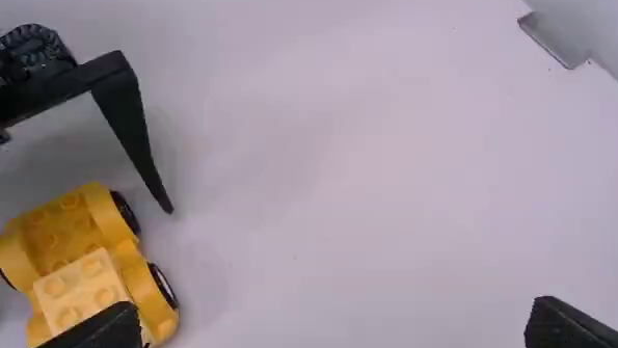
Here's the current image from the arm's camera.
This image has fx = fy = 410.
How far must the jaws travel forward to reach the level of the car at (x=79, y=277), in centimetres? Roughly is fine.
7

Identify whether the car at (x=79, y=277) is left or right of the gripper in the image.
left

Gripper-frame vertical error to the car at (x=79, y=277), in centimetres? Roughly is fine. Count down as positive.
5

